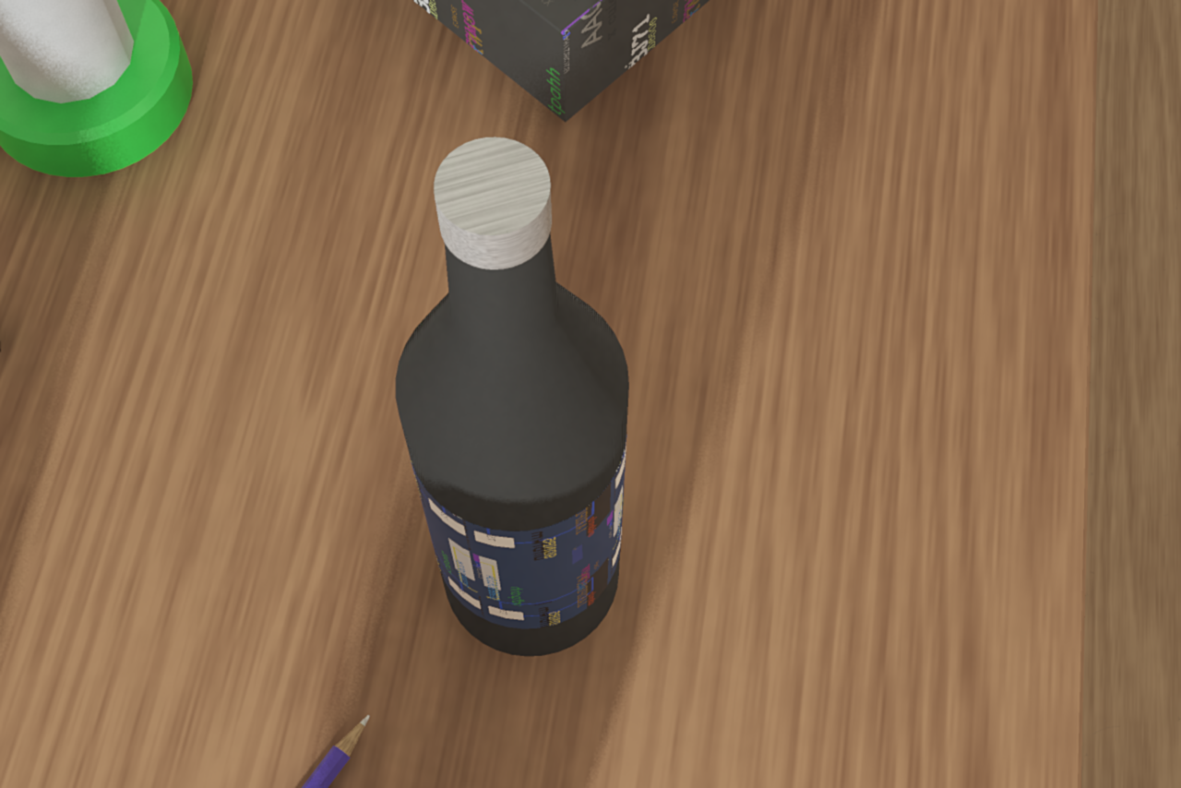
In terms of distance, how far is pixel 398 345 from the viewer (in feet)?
2.347

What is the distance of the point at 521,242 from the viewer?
397mm

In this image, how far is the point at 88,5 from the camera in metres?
0.692

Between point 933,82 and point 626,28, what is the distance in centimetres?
16.0

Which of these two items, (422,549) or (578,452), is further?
(422,549)

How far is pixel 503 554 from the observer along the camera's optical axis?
0.537 metres

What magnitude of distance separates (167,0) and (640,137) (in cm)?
26.0

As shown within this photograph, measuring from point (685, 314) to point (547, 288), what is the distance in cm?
29.8

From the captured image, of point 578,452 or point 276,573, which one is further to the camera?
point 276,573

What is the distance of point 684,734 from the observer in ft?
2.091

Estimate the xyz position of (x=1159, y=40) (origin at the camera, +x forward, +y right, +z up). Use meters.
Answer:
(1.754, 0.647, 0.403)

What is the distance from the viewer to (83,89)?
2.383 ft

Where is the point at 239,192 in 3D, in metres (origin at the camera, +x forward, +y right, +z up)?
(0.752, -0.171, 0.098)

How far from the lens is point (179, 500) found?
682 millimetres

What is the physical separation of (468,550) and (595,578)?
0.069 meters

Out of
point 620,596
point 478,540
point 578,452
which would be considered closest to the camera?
point 578,452

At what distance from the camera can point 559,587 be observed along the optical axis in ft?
1.893

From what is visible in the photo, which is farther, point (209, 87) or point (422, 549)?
point (209, 87)

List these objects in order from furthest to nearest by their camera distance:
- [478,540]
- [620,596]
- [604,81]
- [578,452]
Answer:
[604,81]
[620,596]
[478,540]
[578,452]

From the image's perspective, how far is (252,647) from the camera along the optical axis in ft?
2.142

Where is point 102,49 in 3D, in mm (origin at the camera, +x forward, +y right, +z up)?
(716, -227, 160)

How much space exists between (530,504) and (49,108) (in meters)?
0.375

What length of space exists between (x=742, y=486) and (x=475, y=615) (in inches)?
5.48
